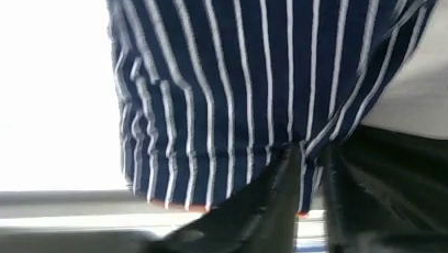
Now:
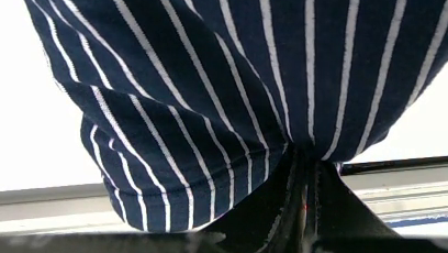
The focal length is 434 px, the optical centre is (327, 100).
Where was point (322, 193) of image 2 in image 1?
on the gripper
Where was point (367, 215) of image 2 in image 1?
on the gripper
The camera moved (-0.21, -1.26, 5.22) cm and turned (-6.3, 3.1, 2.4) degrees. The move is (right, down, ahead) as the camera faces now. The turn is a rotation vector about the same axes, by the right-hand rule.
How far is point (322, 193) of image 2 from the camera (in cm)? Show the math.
Match in image 1: it moves with the camera, so can't triangulate
Depth by eye ≈ 9.7 cm
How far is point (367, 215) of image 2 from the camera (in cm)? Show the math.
Match in image 1: it moves with the camera, so can't triangulate
Depth by eye ≈ 8.5 cm
